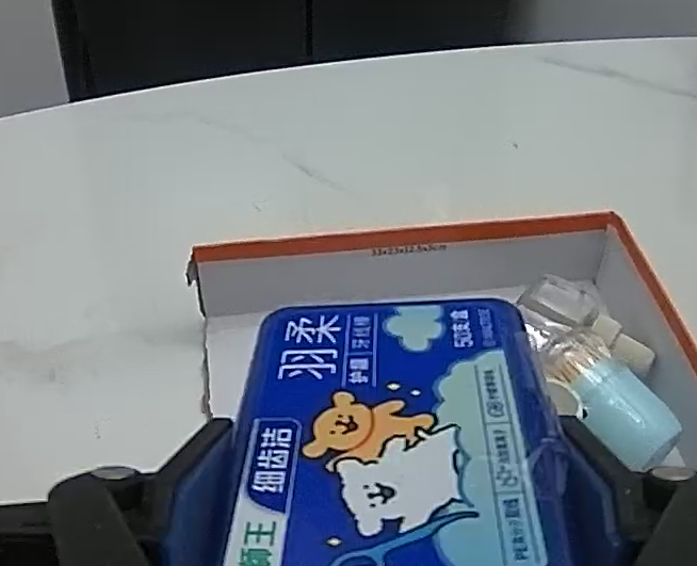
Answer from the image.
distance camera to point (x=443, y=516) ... 12 cm
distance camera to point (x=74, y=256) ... 46 cm
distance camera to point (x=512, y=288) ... 44 cm
